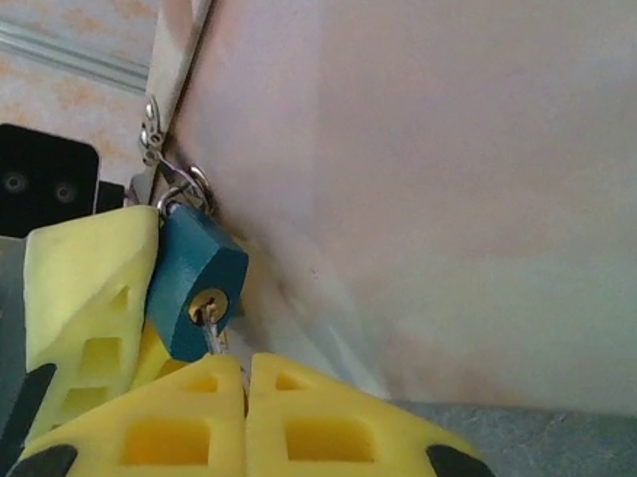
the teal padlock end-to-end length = 3cm.
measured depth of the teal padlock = 11cm.
